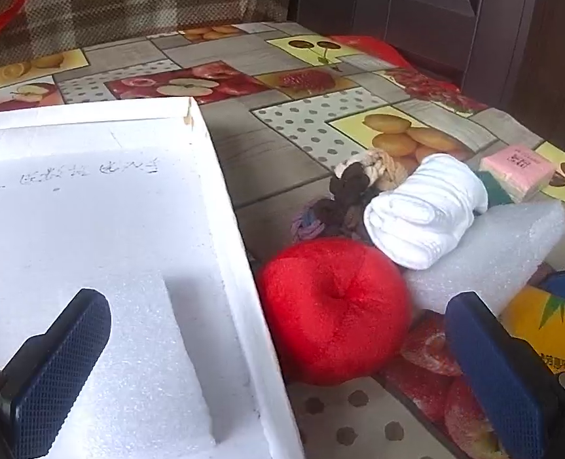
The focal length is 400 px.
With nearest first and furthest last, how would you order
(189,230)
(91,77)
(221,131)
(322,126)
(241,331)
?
(241,331) → (189,230) → (221,131) → (322,126) → (91,77)

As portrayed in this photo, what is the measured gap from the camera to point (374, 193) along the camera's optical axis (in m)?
0.209

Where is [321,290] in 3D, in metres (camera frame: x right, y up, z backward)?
(0.015, -0.024, -0.157)

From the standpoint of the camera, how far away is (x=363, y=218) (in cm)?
19.9

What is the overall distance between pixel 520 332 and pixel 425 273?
0.057 metres

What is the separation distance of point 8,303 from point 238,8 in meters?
0.685

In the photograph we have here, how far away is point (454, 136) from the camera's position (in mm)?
379

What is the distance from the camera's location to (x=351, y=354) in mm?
146

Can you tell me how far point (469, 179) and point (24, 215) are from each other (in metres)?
0.269

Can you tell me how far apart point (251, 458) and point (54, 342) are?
0.095 m

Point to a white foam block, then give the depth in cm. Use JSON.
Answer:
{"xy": [145, 367], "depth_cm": 14.3}

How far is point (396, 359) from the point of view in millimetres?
185

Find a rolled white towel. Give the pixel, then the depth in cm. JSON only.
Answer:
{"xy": [427, 210], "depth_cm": 16.6}

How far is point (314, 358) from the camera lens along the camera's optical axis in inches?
5.69

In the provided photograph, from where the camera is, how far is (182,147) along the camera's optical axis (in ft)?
1.016

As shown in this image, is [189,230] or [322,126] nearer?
[189,230]

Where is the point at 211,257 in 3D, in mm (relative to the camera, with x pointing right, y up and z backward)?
(-40, -16, -224)

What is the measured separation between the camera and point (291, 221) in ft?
0.859

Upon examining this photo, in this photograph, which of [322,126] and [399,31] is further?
[399,31]

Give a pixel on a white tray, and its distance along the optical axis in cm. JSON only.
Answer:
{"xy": [220, 184], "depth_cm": 21.2}

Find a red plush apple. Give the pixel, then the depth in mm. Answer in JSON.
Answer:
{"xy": [335, 308], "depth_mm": 152}

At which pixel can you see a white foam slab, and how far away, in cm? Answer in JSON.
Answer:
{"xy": [486, 256], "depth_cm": 16.8}
